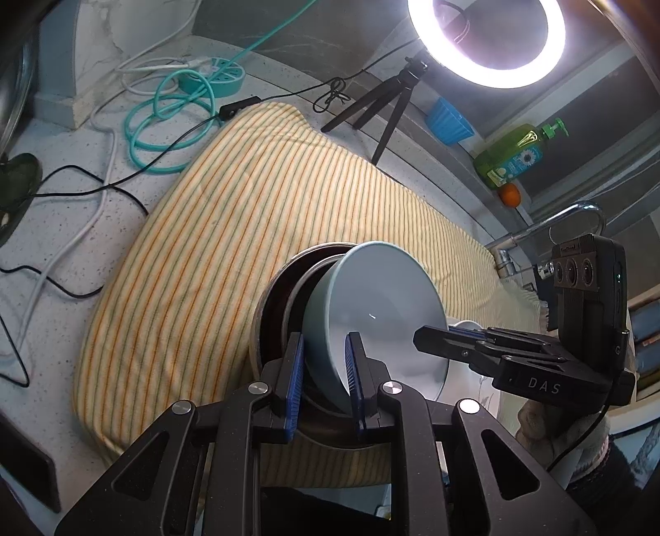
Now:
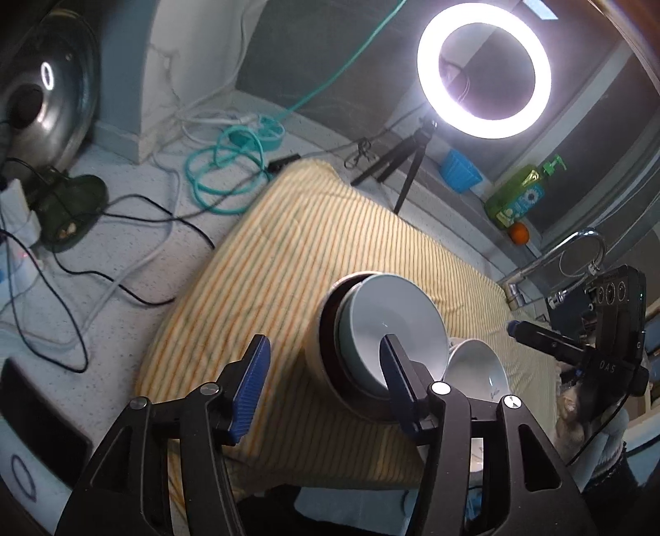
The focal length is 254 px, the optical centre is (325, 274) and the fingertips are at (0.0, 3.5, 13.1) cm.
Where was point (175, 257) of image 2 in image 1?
[104, 233]
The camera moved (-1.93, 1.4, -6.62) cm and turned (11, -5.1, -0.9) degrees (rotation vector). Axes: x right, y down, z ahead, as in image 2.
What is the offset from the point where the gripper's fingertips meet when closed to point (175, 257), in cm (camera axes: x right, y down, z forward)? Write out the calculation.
Same point in image 1: (104, 233)
Lens distortion: too large to triangulate
Depth ≈ 26.5 cm
Right of the camera ≈ -18.0 cm
Down from the camera ≈ -2.0 cm
From the fingertips = (right, down, depth) - fingertips = (-18.0, -2.0, 26.5) - (0.0, 3.5, 13.1) = (-18.0, -5.5, 13.4) cm
Between the fingers? no
